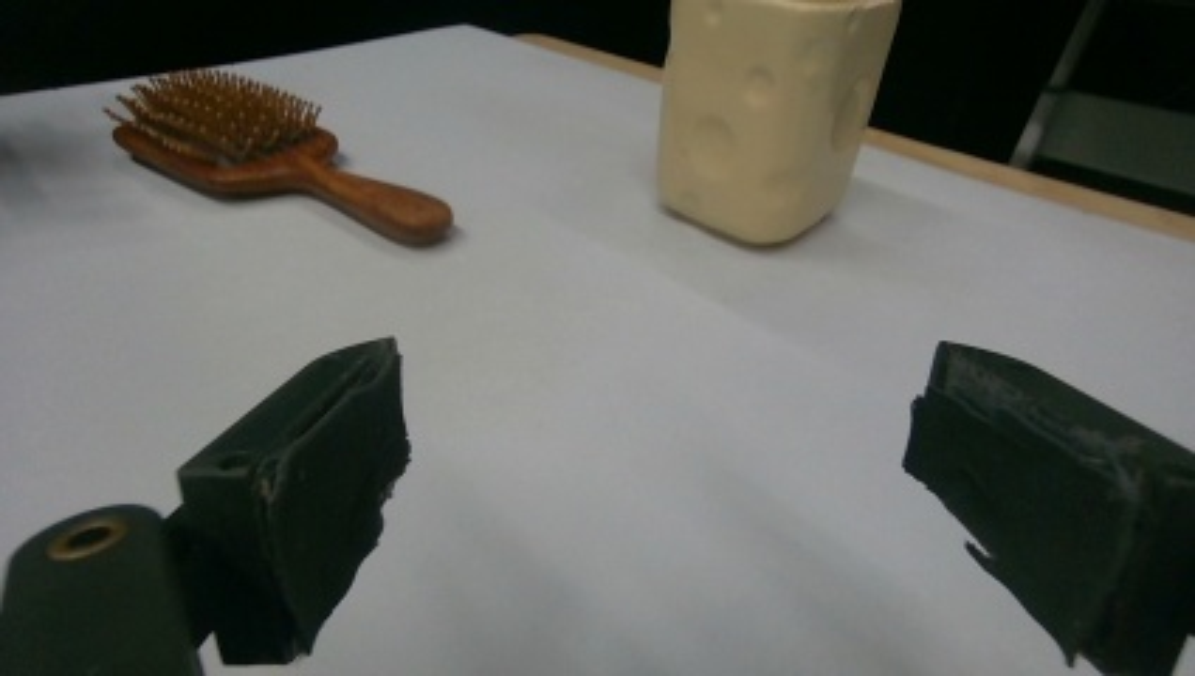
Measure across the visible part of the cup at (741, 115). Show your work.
Physical size ~ 9.6 cm
Endpoints: (660, 109), (862, 126)
Apparent size = sqrt((862 - 660)**2 + (126 - 109)**2) = 203 px
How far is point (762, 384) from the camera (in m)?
0.228
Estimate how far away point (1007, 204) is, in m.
0.354
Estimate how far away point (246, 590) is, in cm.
6.3
